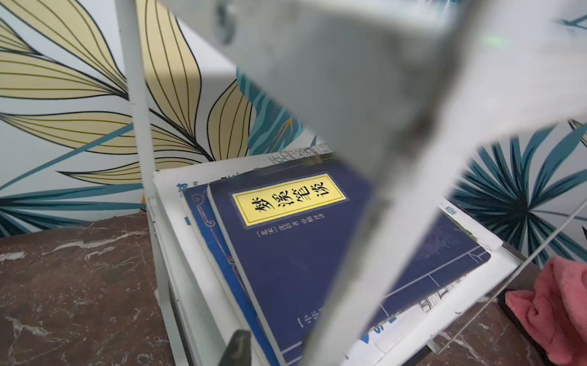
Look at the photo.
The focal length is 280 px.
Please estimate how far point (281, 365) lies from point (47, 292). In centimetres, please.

Around 36.3 centimetres, point to point.

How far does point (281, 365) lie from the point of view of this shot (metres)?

It's roughly 0.134 metres from the lens.

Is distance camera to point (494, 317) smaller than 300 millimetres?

no

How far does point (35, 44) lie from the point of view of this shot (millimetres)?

Point (35, 44) sits about 297 millimetres away.

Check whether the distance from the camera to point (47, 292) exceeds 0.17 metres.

yes

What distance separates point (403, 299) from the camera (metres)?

Roughly 0.173 metres from the viewpoint.

